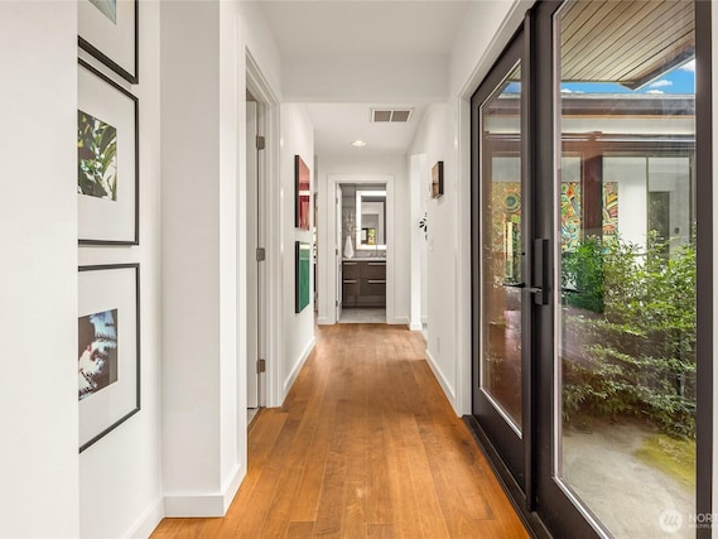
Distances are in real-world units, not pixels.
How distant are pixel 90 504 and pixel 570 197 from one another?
1.78 metres

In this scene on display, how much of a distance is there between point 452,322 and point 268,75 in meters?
1.96

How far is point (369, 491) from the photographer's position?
80.3 inches

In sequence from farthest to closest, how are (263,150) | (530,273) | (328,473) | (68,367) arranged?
(263,150) → (328,473) → (530,273) → (68,367)

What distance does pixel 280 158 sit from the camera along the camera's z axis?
323 cm

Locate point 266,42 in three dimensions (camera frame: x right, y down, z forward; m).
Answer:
(-0.54, -1.34, 2.78)

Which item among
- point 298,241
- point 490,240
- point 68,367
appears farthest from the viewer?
point 298,241

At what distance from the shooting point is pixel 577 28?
1520mm

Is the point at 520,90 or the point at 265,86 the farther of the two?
the point at 265,86

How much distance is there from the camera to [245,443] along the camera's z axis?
7.22ft

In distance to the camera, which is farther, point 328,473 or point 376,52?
point 376,52

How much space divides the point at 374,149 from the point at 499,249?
4317 mm

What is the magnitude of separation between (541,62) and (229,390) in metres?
1.81

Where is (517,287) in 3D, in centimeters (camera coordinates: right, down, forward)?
(69, 8, 202)

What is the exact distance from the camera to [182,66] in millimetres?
1830

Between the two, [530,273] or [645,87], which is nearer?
[645,87]

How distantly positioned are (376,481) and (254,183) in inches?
77.0

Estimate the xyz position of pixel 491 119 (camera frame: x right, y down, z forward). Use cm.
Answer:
(73, -82, 255)

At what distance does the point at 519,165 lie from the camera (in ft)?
6.70

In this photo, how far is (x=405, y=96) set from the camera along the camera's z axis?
3311 mm

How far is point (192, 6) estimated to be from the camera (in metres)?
1.83

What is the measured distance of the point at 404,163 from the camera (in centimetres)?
682

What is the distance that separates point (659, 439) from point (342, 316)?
22.0ft
